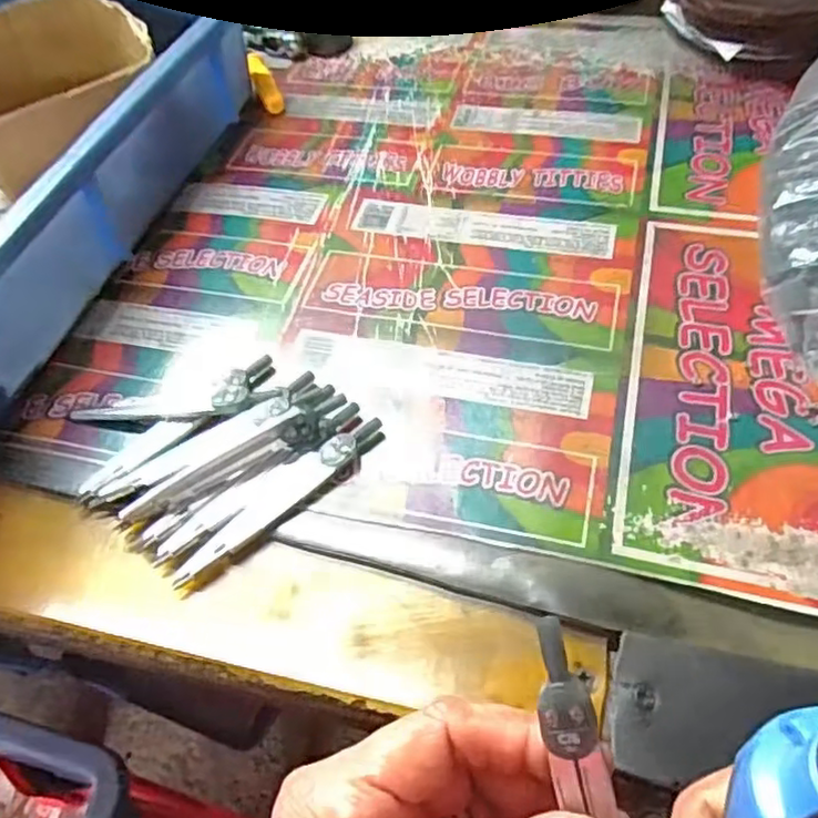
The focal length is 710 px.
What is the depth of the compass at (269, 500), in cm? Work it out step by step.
Edges: (173, 581), (380, 422)
Real span parallel to the image plane: about 11.5 cm
Span in the image = sqrt((380 - 173)^2 + (581 - 422)^2) = 261 px
Distance = focal length * real span / span in the image = 710 * 11.5 / 261 = 31.3 cm
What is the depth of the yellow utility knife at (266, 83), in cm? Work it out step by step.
Edges: (249, 51), (279, 115)
Real span parallel to the image plane: about 5.3 cm
Span in the image = sqrt((279 - 249)^2 + (115 - 51)^2) = 71 px
Distance = focal length * real span / span in the image = 710 * 5.3 / 71 = 53.0 cm
